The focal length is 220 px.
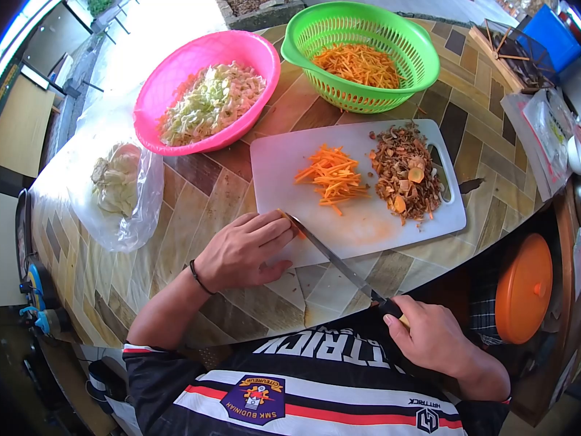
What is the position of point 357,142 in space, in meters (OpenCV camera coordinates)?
(0.103, -0.117, 0.321)

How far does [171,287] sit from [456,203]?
45.1cm

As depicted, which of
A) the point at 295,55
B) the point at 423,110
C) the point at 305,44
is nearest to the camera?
the point at 295,55

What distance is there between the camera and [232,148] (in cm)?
34.2

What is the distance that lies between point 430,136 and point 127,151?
0.535m

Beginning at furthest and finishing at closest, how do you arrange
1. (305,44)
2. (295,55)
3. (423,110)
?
1. (423,110)
2. (305,44)
3. (295,55)

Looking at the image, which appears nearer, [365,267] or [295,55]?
[295,55]

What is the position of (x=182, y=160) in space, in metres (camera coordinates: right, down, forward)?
(-0.189, -0.098, 0.348)

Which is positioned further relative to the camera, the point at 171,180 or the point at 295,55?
the point at 171,180

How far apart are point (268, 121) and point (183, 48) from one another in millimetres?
226

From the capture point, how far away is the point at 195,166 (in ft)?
1.131

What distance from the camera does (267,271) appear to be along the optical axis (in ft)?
0.944

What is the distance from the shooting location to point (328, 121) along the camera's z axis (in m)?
0.338

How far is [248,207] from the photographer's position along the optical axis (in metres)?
0.330

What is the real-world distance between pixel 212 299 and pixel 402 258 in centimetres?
29.5

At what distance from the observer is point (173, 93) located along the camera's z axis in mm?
337

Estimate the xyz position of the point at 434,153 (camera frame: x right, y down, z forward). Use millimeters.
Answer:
(249, -110, 319)

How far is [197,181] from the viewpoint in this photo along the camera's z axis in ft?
1.113

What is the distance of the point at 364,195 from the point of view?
310 mm

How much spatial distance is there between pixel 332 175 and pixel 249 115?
0.437ft

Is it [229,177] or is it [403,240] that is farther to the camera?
[229,177]

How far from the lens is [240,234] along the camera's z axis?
25.8 cm

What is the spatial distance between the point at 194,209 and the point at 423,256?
0.367m
